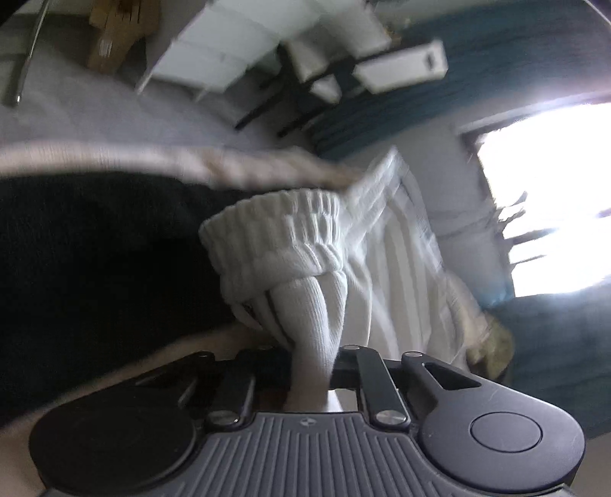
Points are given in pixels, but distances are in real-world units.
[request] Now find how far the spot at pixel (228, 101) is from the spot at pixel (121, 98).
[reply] About 60.7 cm.
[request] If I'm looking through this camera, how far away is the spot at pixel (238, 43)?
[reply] About 79.7 cm.
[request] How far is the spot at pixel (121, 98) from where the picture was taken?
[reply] About 76.4 cm.
